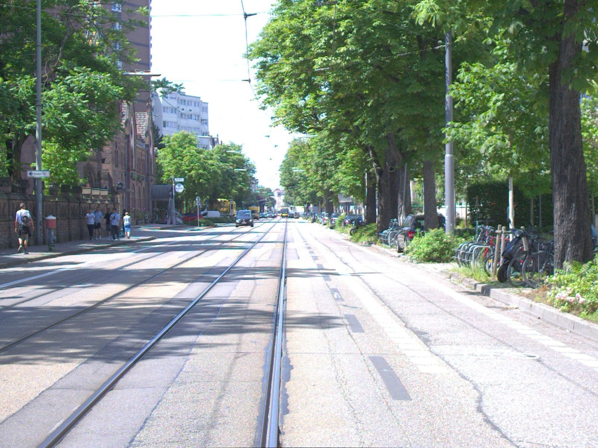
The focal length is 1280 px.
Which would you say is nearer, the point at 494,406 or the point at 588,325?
the point at 494,406

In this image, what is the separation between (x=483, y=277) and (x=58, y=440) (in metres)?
19.8

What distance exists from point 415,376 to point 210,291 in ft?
44.1

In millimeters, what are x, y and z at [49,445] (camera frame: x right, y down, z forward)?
(-1657, 1462, 8501)

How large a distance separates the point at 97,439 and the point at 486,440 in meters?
2.65

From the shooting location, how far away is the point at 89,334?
53.3ft

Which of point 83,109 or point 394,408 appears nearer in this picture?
point 394,408

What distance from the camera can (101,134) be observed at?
61614 millimetres

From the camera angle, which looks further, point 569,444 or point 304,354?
point 304,354

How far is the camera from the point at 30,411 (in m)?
9.88

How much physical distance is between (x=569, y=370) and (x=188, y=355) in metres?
4.03

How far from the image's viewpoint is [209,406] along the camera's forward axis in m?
10.2

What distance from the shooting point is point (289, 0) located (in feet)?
140

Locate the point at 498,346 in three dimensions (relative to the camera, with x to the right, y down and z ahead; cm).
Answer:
(234, 143, 1506)

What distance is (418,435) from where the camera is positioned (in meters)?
8.95

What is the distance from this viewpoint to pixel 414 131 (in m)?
46.0

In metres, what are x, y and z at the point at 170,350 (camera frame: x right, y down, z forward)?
(-1.44, 1.41, 14.35)

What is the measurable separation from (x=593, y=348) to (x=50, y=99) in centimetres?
4409

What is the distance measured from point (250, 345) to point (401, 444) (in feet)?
20.9

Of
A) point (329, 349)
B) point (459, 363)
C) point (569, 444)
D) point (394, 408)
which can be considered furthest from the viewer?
point (329, 349)

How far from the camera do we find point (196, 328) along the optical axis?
17097 mm

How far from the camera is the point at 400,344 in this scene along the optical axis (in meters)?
15.2

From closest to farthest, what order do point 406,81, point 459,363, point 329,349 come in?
point 459,363 < point 329,349 < point 406,81
